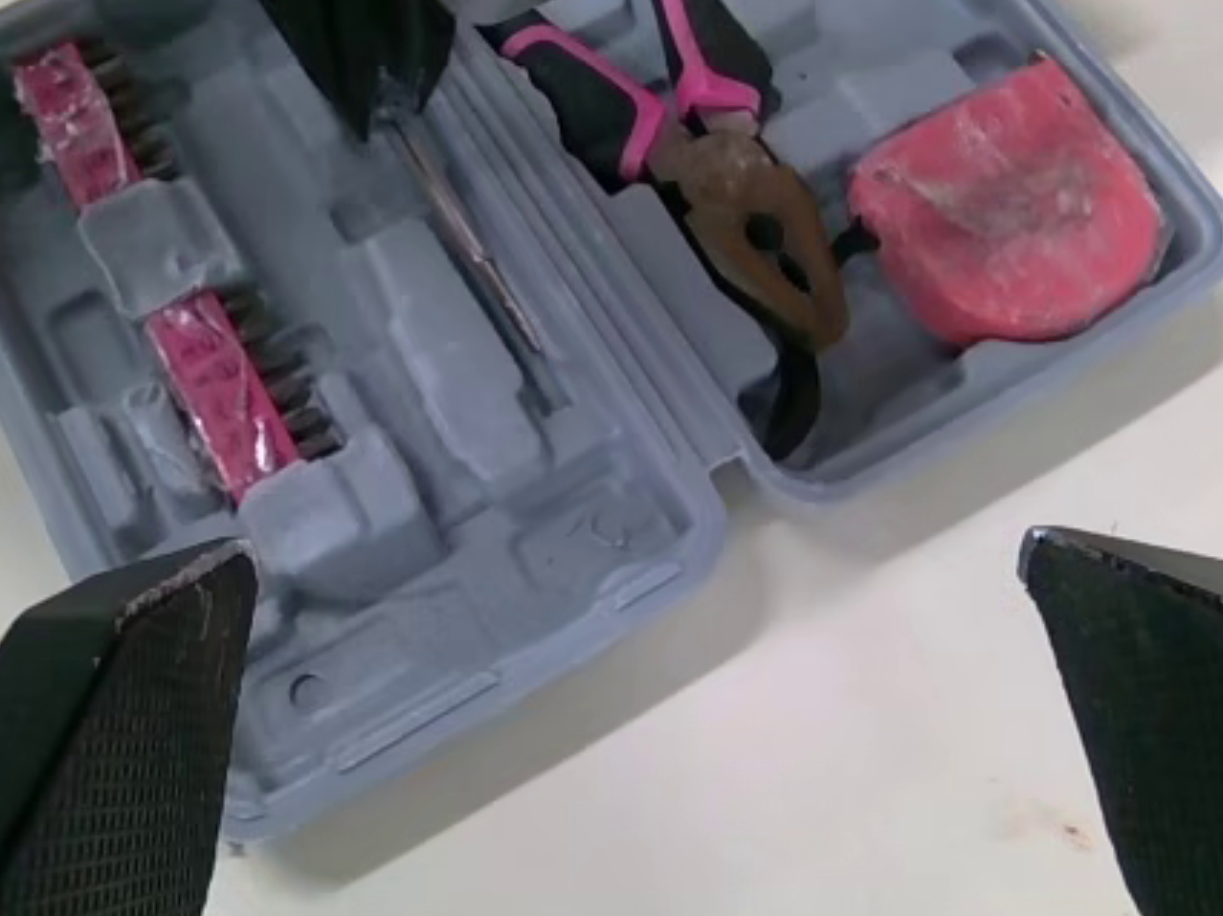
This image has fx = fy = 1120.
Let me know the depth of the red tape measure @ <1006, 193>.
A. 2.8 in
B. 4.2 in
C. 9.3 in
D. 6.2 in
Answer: C. 9.3 in
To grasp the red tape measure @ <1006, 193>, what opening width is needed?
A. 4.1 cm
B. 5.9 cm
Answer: B. 5.9 cm
